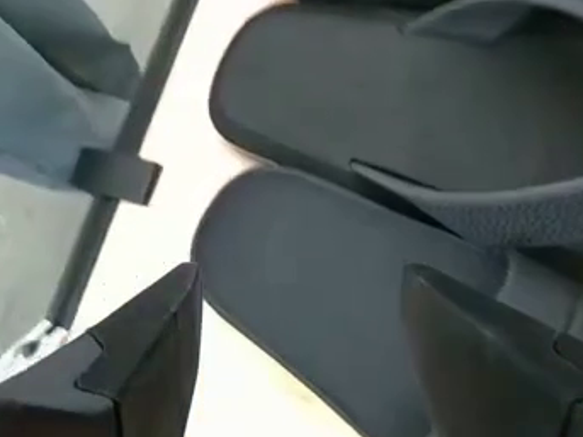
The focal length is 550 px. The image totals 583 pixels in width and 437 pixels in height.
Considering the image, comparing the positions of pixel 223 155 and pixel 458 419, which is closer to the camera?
pixel 458 419

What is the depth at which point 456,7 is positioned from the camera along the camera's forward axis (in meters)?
0.222

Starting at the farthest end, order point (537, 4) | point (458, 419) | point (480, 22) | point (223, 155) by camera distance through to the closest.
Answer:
point (223, 155) → point (480, 22) → point (537, 4) → point (458, 419)

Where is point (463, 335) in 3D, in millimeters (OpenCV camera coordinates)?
(25, 17, 83)

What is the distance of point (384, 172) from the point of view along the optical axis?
0.235 metres

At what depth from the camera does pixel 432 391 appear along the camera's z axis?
0.095 meters

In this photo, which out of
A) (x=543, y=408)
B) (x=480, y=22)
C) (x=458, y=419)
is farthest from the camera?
(x=480, y=22)

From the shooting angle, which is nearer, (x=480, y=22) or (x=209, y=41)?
(x=480, y=22)

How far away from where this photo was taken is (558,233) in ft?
0.626

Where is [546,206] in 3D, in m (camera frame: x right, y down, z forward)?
(0.082, -0.004, 0.184)

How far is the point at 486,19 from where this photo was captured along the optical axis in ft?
0.733

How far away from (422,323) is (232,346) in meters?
0.177

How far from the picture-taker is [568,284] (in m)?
0.206

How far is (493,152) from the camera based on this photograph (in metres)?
0.224

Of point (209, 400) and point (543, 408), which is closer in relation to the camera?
point (543, 408)

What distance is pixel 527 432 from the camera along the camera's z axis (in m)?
0.070

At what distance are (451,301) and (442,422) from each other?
0.020 m

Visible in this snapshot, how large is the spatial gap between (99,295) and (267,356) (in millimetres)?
101

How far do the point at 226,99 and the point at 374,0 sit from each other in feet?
0.273

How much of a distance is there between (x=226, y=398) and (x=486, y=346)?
199 millimetres

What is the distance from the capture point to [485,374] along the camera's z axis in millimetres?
79

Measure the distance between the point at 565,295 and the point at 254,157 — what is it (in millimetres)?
145

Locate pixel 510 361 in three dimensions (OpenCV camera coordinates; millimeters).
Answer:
(27, 18, 72)
